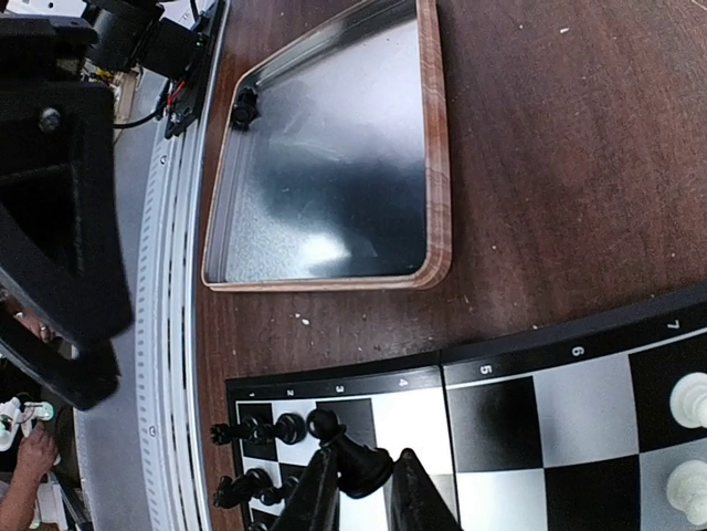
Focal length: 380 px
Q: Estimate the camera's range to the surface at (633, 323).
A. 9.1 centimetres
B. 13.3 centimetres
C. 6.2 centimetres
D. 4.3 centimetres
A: A.
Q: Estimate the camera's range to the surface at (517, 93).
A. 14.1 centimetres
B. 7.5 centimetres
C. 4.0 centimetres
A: A.
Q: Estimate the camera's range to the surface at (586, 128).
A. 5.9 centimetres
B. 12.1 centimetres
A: B.
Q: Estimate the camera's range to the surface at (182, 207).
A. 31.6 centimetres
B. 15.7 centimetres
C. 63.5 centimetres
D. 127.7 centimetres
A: A.
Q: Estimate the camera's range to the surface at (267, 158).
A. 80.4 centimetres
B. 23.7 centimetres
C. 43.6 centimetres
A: B.
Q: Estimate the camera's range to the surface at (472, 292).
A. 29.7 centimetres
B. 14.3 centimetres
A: B.
